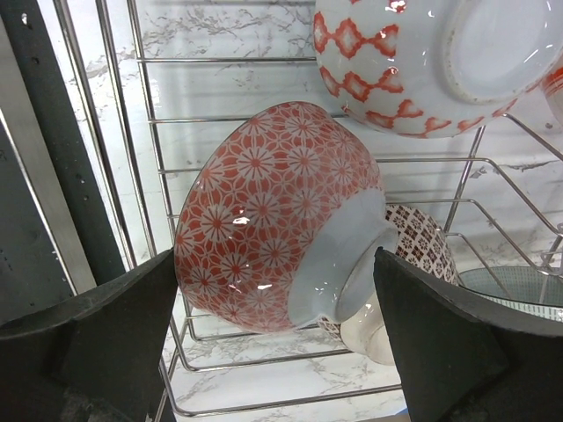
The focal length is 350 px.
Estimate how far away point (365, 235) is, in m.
0.134
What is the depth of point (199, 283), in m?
0.132
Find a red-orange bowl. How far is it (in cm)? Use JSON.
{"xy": [264, 220], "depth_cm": 12.5}
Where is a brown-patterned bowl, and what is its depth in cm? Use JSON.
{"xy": [424, 242], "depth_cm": 20.8}
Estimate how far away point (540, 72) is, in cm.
12.9
